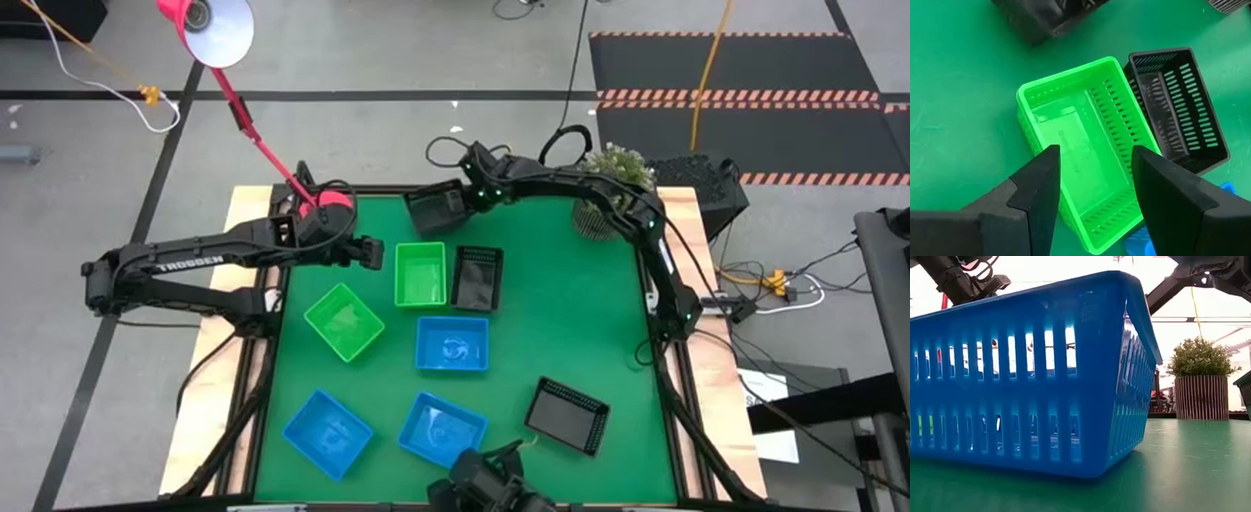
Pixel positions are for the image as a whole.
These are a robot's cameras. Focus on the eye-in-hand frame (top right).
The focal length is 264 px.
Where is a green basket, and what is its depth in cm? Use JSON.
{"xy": [1086, 152], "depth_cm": 29.6}
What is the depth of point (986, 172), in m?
0.253
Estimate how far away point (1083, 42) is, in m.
0.339
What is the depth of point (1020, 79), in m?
0.290
